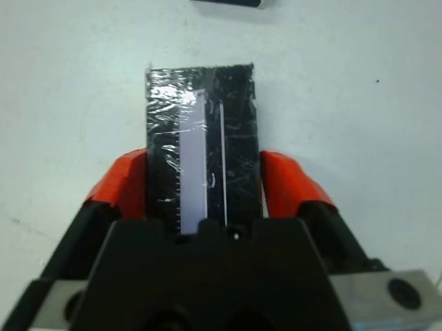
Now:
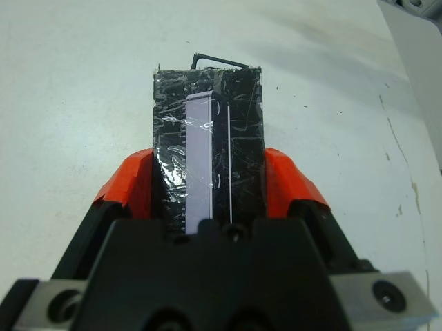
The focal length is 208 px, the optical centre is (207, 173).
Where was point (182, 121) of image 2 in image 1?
moved
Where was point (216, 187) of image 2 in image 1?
moved
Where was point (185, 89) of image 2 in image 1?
moved
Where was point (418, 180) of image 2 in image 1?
out of view
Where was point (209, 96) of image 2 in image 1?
moved
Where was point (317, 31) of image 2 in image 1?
out of view
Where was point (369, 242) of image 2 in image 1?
[420, 62]
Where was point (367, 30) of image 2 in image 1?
out of view
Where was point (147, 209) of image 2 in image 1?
on the gripper
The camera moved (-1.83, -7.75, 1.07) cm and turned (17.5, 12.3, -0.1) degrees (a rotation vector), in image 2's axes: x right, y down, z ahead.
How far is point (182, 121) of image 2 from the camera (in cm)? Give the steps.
In image 1: it moved, so can't triangulate
Depth ≈ 11.3 cm
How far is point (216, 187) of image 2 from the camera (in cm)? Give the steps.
In image 1: it moved, so can't triangulate
Depth ≈ 10.5 cm
